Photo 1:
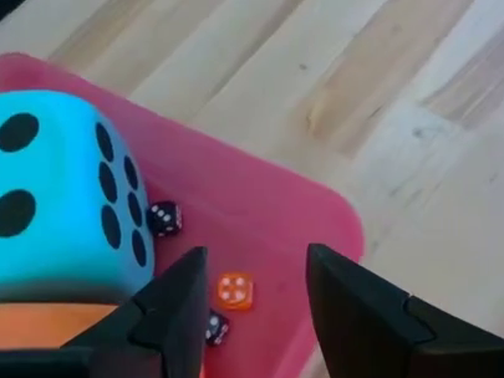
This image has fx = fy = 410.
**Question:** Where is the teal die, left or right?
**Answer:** left

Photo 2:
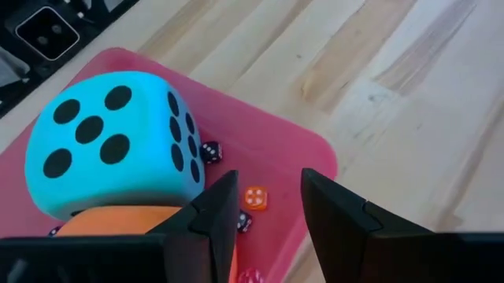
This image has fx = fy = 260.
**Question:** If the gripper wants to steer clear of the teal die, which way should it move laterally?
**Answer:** right

